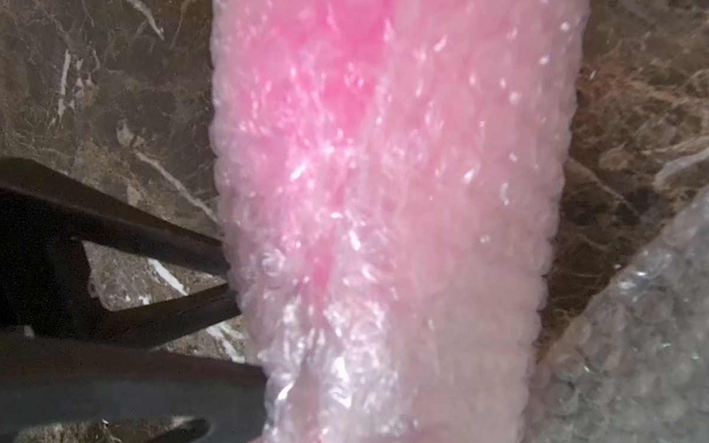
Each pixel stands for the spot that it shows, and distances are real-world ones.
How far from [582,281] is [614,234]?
0.017 meters

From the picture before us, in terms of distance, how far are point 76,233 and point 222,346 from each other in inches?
3.69

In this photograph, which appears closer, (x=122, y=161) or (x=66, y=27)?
(x=122, y=161)

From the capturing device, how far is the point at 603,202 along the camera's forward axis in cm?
12.4

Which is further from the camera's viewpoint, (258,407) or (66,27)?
(66,27)

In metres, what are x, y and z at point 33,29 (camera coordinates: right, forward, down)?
(-0.211, 0.320, -0.116)

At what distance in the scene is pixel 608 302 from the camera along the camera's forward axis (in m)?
0.111

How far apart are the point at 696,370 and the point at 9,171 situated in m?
0.202

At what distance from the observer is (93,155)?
273 mm

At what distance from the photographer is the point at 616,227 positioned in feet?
0.396

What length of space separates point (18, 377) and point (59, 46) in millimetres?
289

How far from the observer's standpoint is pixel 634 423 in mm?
107

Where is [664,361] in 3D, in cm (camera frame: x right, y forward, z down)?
(9.2, 10.3, 3.8)

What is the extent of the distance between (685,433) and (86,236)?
0.604ft

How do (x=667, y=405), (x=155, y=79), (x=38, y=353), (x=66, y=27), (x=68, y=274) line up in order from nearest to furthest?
1. (x=38, y=353)
2. (x=667, y=405)
3. (x=68, y=274)
4. (x=155, y=79)
5. (x=66, y=27)

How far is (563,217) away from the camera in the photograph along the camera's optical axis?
0.425 feet

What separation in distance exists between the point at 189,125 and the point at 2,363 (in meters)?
0.171

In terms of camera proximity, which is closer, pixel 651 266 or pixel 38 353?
pixel 38 353

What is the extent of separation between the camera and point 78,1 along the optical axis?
0.294m

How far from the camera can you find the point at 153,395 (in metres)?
0.086

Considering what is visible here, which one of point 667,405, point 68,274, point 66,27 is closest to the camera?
point 667,405

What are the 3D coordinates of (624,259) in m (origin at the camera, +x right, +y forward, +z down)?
(0.088, 0.118, 0.011)

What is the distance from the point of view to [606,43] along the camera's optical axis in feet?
0.425
